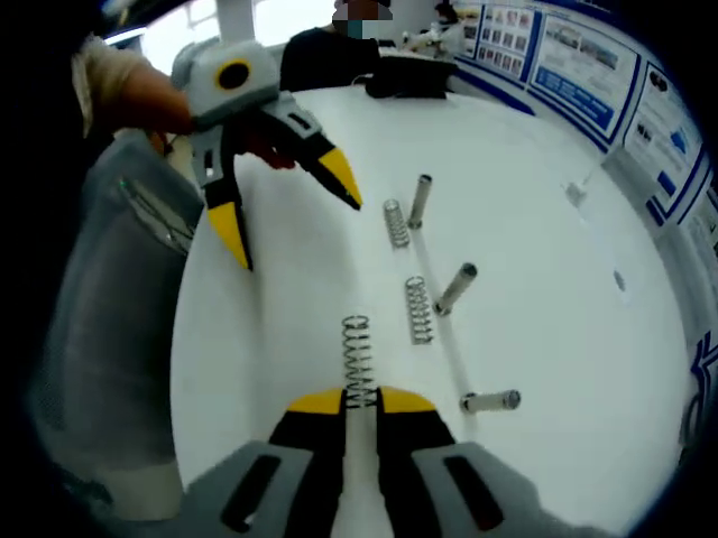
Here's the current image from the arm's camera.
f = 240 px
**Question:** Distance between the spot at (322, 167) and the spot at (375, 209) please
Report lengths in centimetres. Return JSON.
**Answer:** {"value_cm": 9.6}

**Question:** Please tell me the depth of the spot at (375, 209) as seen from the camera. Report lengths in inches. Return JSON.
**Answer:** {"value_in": 9.4}

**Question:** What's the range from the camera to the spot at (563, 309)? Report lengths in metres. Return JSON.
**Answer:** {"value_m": 0.183}

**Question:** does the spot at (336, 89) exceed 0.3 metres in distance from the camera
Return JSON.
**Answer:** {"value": true}

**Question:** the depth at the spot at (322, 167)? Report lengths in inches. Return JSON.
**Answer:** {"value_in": 6.1}

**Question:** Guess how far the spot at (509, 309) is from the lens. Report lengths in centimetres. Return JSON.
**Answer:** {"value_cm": 18.4}

